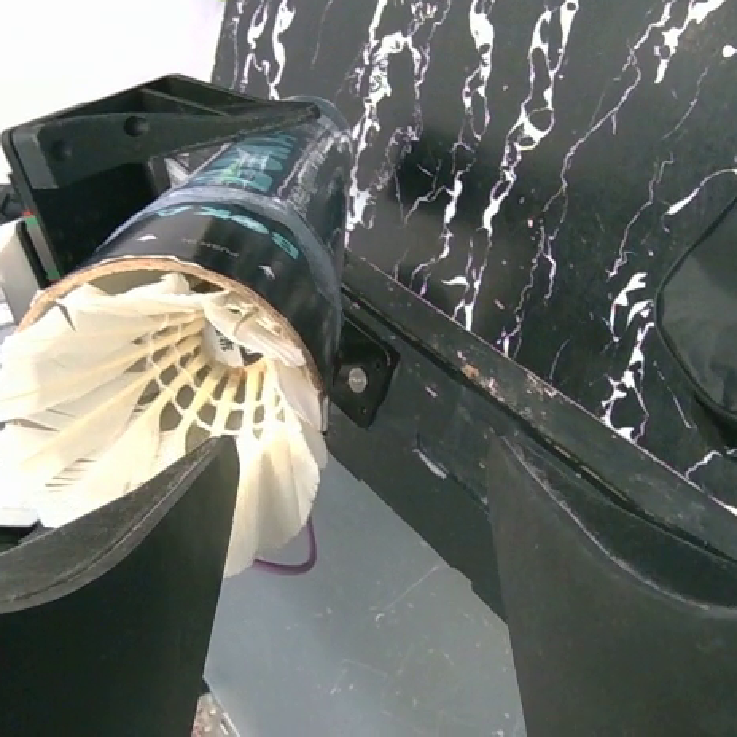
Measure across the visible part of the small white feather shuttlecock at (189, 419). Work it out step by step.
Real span ≈ 6.6 cm
Endpoints: (0, 369), (325, 456)
Span in pixels = √((325 − 0)² + (456 − 369)²) = 336 px
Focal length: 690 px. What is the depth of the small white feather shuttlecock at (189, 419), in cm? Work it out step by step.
Depth = focal length × real span / span in pixels = 690 × 6.6 / 336 = 13.6 cm
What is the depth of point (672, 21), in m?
0.34
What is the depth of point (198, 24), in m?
0.69
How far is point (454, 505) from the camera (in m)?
0.48
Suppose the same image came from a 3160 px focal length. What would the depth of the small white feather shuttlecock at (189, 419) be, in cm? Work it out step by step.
Depth = focal length × real span / span in pixels = 3160 × 6.6 / 336 = 62.1 cm
